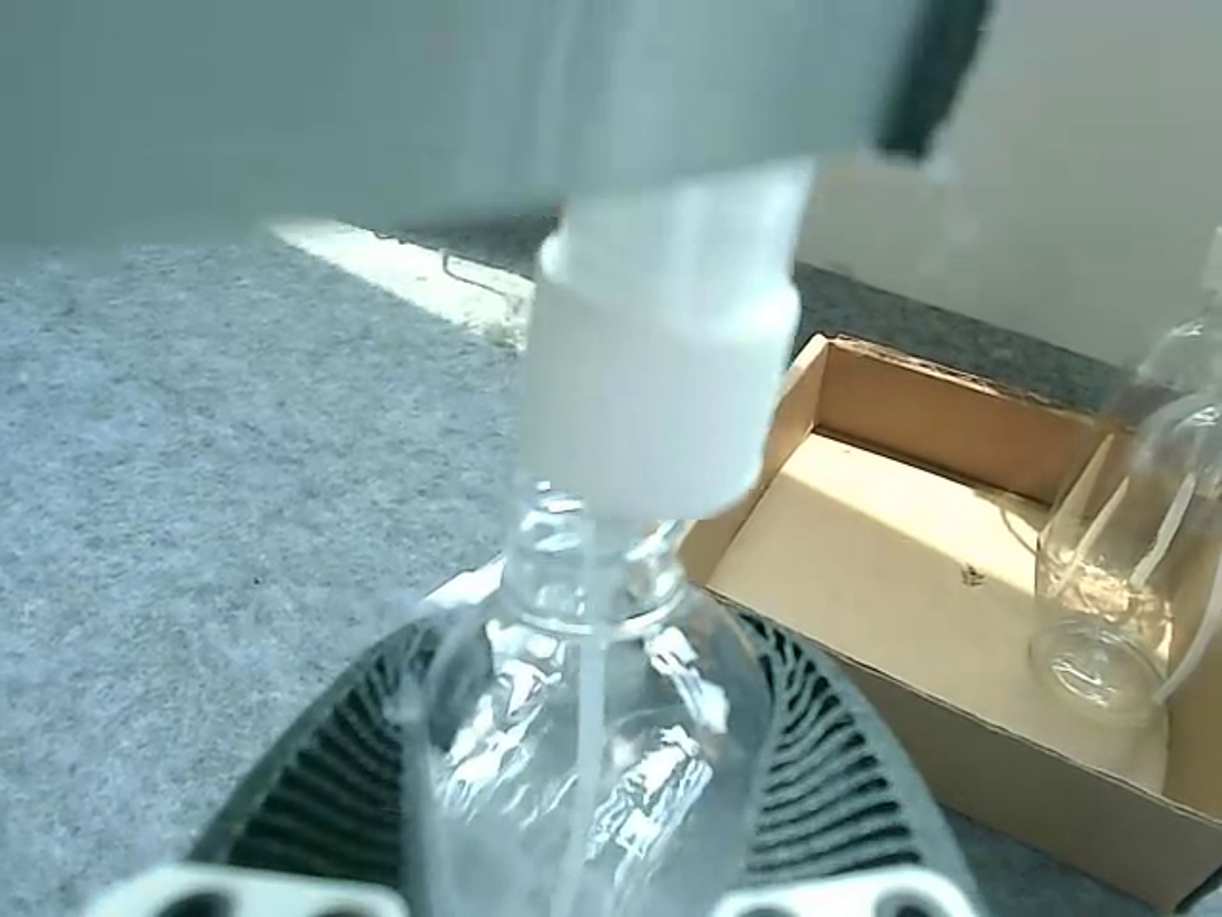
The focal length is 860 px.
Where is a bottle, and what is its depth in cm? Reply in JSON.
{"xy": [1131, 533], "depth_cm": 28.7}
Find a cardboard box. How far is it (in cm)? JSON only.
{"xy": [888, 524], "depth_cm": 31.3}
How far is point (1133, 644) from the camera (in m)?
0.274
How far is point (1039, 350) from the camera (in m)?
0.425
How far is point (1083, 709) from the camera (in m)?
0.254
